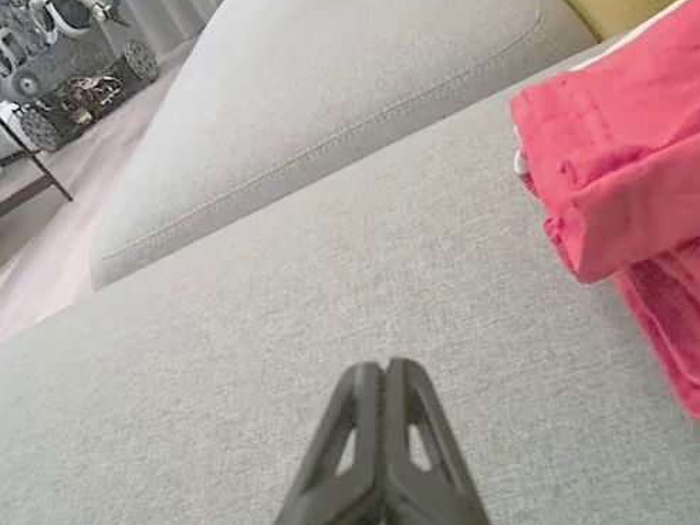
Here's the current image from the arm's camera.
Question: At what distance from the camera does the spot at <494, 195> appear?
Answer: 12.9 in.

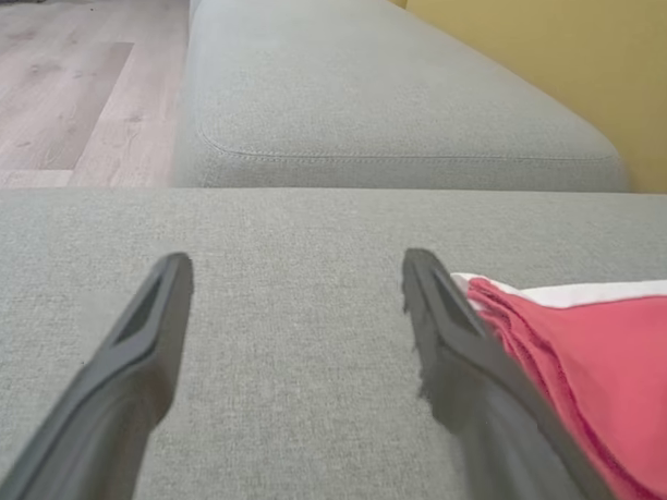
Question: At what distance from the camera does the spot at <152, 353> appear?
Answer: 3.1 in.

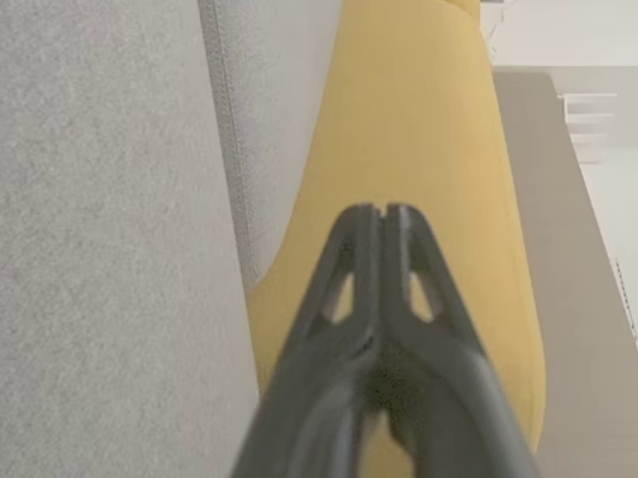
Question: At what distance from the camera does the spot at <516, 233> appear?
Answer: 42.5 in.

